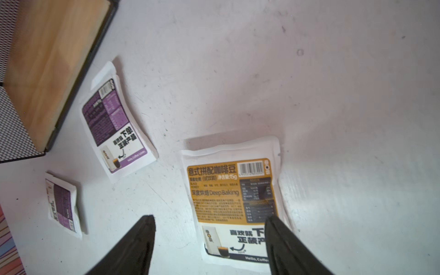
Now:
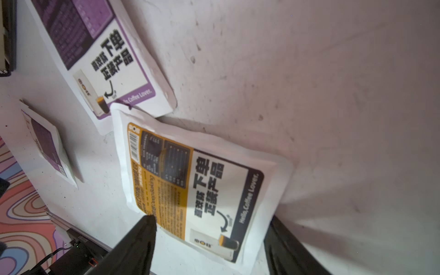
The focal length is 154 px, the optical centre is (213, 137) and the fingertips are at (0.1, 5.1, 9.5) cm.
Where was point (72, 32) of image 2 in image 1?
[105, 128]
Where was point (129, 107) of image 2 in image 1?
[132, 162]
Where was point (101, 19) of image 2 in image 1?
[122, 123]
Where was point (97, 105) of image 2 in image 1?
[112, 164]
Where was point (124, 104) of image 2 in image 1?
[129, 160]
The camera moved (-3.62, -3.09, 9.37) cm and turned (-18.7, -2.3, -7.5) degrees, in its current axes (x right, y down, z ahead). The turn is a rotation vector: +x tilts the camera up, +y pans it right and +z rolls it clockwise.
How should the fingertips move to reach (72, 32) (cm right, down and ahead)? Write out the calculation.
Match in image 1: (105, 128)
Lens distortion: small
Without the rotation = (105, 128) rotated by (18.7, 2.3, 7.5) degrees = (110, 61)
Shift in x = 110 - 72 = 38 px
Pixels from centre = 110 - 213 = -103 px
Depth = (focal length * move right - pixels from centre * move ahead) / shift = (154 * (-3.62) - (-103) * 9.37) / 38 = (-557.48 - (-965.11)) / 38 = 407.63 / 38 = 10.7 cm
Right of the camera: about -9.8 cm
Down from the camera: about -6.8 cm
Offset = (right, down, depth) - fingertips = (-9.8, -6.8, 10.7) - (0.1, 5.1, 9.5) = (-9.9, -11.9, 1.2) cm
Would the fingertips close on that exact spot? no
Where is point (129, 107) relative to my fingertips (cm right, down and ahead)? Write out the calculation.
Match in image 1: (132, 162)
Lens distortion: small, but non-square pixels can throw off triangulation
Depth: about 11.1 cm
Right of the camera: about -6.1 cm
Down from the camera: about -2.0 cm
Offset = (right, down, depth) - fingertips = (-6.1, -2.0, 11.1) - (0.1, 5.1, 9.5) = (-6.2, -7.1, 1.6) cm
Would the fingertips close on that exact spot? no
